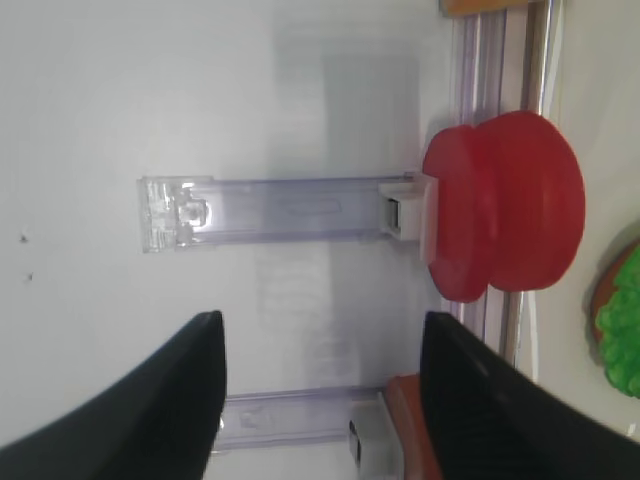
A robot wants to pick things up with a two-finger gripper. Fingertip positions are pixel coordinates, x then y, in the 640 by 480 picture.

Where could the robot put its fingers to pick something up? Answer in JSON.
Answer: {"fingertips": [[388, 237], [516, 248]]}

